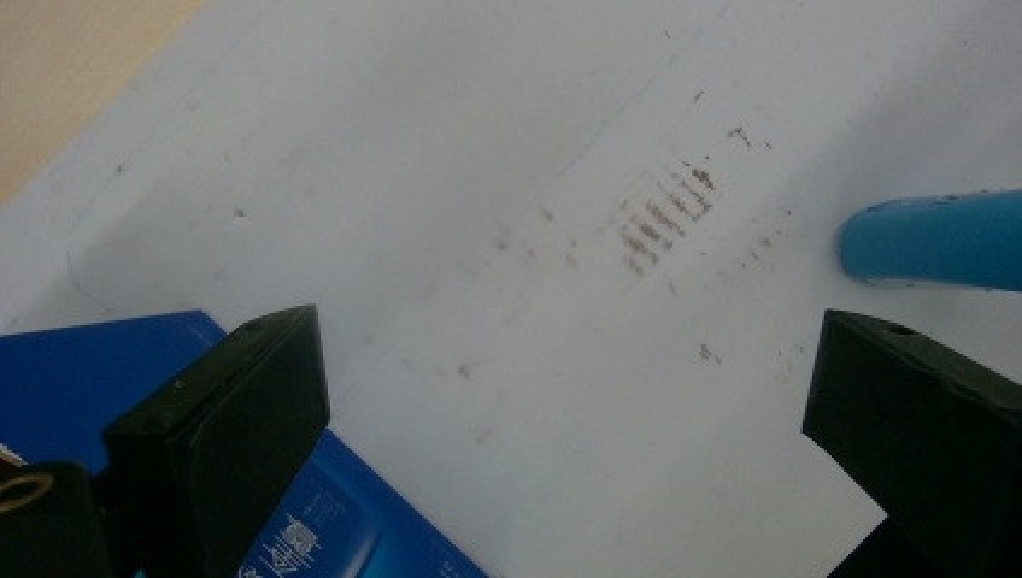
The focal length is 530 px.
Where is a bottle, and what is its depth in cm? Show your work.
Pixel: (934, 239)
Edges: (930, 198), (930, 280)
Span in pixels = 280 - 198 = 82 px
True span ~ 4.2 cm
Depth = focal length * true span / span in pixels = 530 * 4.2 / 82 = 27.1 cm
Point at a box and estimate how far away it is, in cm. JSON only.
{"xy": [145, 362], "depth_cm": 22.0}
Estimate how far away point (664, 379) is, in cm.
31.3
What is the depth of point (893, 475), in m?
0.076
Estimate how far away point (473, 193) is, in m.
0.300
